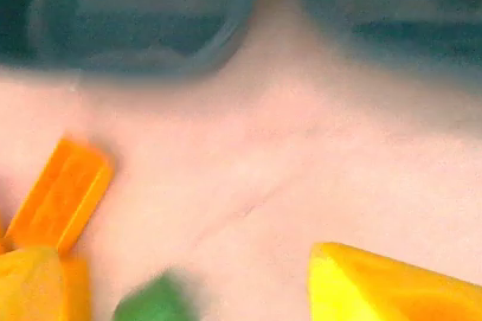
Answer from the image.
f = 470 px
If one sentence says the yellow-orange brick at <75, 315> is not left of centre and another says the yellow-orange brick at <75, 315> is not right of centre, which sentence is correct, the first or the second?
the second
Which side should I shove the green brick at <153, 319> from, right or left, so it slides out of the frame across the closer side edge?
right
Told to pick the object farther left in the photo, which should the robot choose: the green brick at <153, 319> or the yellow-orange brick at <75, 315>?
the yellow-orange brick
